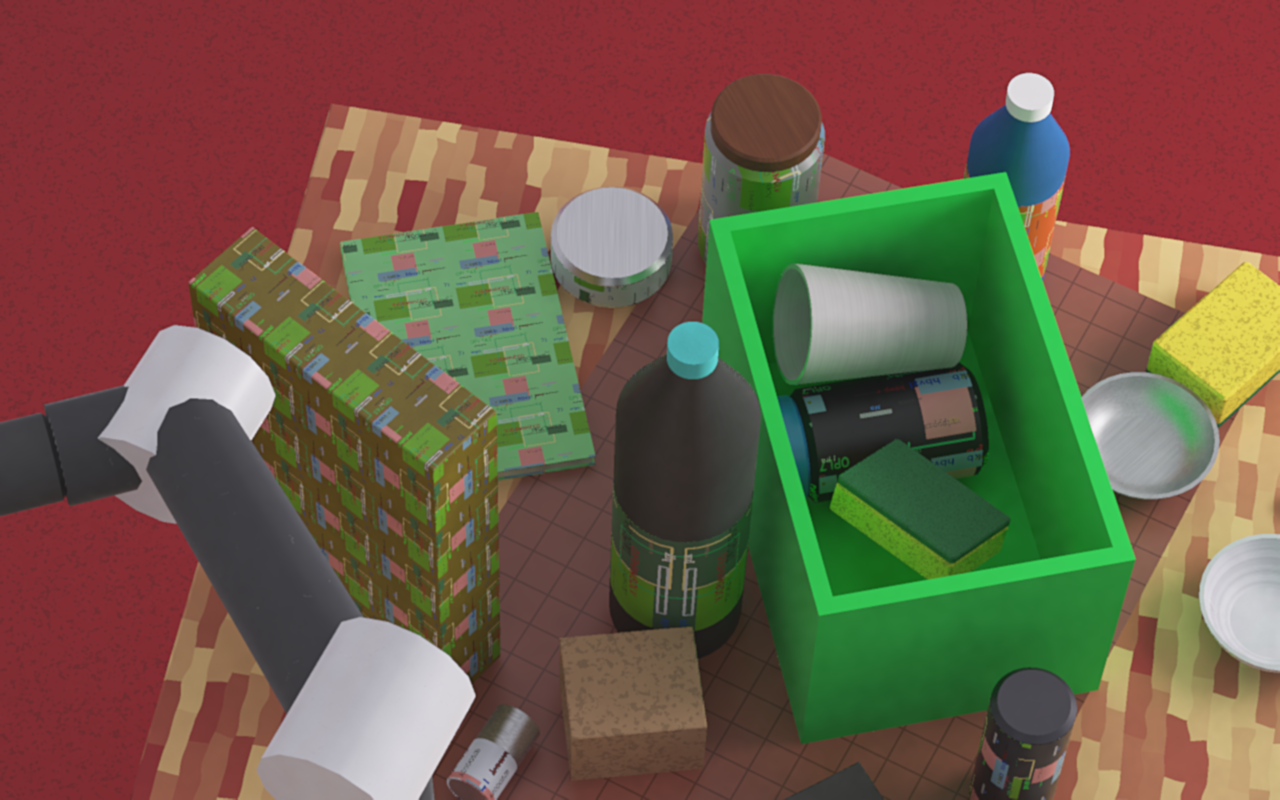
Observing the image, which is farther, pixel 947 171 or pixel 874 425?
pixel 947 171

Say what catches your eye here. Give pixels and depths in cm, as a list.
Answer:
- sponge (919,512): 225.4 cm
- can (611,247): 244.0 cm

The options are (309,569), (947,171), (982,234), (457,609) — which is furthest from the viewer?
(947,171)

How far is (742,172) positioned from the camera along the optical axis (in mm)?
2355

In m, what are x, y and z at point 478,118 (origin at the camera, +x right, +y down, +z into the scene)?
(-0.171, -0.298, 3.728)

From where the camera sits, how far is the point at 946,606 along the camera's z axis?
2157 millimetres

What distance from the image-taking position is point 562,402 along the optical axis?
2398 millimetres

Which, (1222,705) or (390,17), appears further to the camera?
(390,17)

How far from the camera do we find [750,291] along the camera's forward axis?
2.349 metres

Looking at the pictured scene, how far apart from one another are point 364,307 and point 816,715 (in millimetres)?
446

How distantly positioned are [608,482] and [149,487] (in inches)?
19.50

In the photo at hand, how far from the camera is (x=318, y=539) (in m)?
2.231

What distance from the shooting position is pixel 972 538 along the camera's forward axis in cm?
224.4

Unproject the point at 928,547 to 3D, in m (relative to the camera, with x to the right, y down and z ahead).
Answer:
(0.183, 0.094, 2.237)

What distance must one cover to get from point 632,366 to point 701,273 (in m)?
0.093

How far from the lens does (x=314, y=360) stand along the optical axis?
2068 millimetres

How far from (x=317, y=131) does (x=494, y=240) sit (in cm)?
127.7

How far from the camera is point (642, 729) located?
7.255 feet
